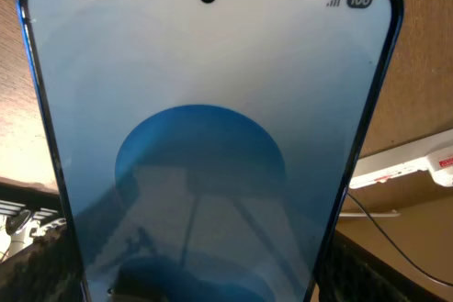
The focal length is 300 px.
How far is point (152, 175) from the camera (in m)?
0.08
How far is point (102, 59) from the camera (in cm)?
6.5
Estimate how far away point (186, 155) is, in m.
0.07
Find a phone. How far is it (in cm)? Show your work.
Location: (209, 72)
Edges: (47, 136), (364, 136)
Size in pixels = 364 - 47 = 317 px
Physical size ≈ 7.6 cm
Depth = focal length * physical size / size in pixels = 300 * 7.6 / 317 = 7.2 cm
